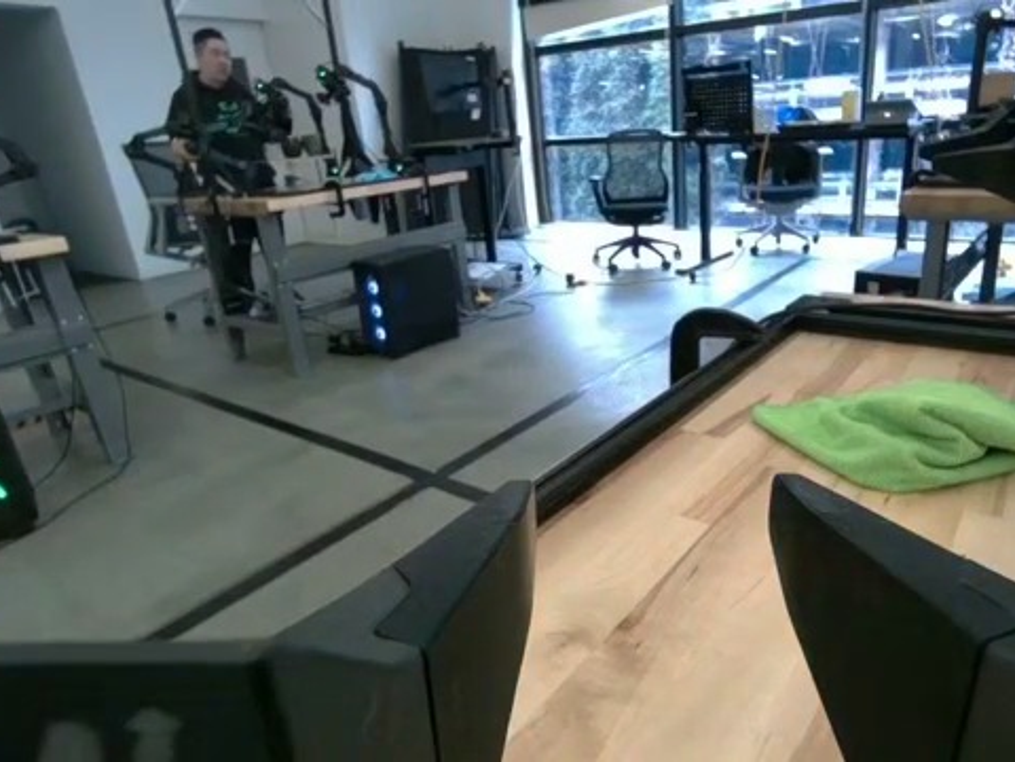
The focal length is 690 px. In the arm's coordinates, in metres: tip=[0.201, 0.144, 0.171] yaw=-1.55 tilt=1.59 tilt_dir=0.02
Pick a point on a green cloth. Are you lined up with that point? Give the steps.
Green cloth: at (925, 434)
Spot straight below the gripper: below the picture
Gap right in the picture ≈ 0.209 m
Gap up in the picture ≈ 0.327 m
Picture right, in the arm's axes = (cos(yaw), sin(yaw)) = (cos(-1.55), sin(-1.55)) = (0.021, -1.000)
Picture up, in the arm's axes = (-sin(yaw), cos(yaw)) = (1.000, 0.021)
Move = gap right × picture right + gap up × picture up = 0.209 × (0.021, -1.000) + 0.327 × (1.000, 0.021) = (0.331, -0.202) m
New position = tip + move = (0.201, 0.144) + (0.331, -0.202) = (0.532, -0.058) m
Distance to move = √(0.331² + (-0.202)²) = 0.388 m
Lined up (within 0.02 m)? 0.388 ≥ 0.02, so no
